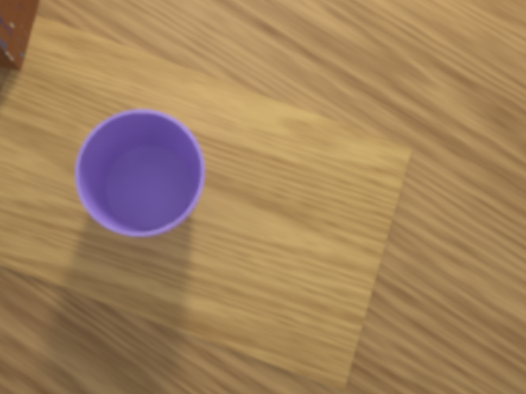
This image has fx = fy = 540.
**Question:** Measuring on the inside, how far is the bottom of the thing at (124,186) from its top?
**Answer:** 0.072 m

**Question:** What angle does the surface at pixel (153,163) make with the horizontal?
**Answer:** 0 deg

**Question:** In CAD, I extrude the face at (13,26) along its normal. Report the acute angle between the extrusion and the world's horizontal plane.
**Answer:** 0 deg

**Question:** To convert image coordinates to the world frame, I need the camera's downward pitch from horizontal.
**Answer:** 79 deg

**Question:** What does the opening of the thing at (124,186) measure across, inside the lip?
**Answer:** 0.087 m

